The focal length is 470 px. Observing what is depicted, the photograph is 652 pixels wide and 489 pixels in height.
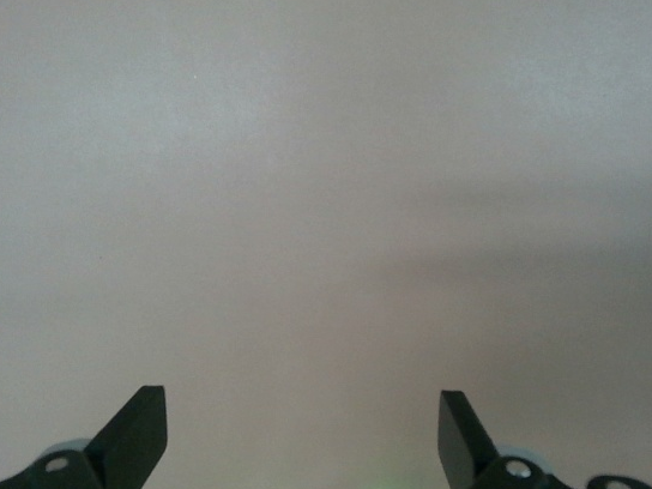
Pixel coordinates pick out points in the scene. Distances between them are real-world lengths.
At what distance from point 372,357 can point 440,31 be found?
0.430 meters

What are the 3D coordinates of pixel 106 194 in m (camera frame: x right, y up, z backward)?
(-0.286, 0.065, -0.606)

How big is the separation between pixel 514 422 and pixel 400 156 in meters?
0.412

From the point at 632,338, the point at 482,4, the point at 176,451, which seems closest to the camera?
the point at 482,4

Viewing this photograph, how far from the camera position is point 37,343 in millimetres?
651

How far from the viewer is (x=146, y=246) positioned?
619mm

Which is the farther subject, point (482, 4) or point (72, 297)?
point (72, 297)

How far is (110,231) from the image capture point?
0.616m

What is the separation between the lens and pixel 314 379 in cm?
65.3

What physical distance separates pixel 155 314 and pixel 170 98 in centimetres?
28.7

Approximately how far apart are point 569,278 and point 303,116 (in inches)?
16.15

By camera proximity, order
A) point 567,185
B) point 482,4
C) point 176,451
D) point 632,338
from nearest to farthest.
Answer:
point 482,4, point 567,185, point 632,338, point 176,451

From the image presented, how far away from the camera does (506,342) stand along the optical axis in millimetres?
634

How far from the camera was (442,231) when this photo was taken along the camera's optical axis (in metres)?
0.606

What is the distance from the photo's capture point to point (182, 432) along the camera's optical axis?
67.4 cm

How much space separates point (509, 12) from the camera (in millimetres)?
549

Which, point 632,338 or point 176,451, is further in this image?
point 176,451

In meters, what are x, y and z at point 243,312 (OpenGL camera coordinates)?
(-0.111, -0.092, -0.635)

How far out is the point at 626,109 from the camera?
56.8 centimetres

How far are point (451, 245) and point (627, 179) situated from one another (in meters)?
0.239

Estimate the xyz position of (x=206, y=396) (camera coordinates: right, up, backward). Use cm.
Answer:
(-16.9, -21.5, -66.2)

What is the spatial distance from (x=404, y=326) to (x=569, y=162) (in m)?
0.301

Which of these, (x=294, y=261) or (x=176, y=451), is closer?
(x=294, y=261)
